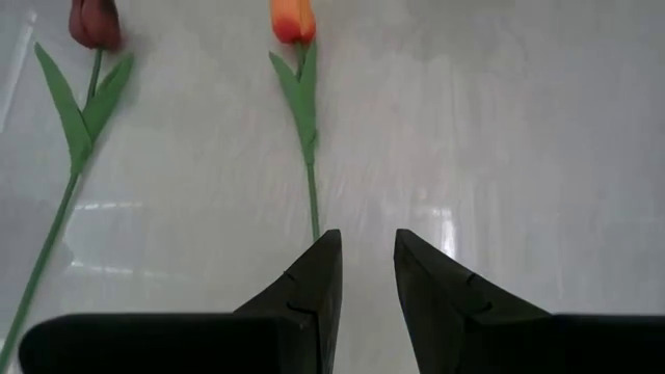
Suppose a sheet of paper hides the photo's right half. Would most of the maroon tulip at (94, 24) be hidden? no
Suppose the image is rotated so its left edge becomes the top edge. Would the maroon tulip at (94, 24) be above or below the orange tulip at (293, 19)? above
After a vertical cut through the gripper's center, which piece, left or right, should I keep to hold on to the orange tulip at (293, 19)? left
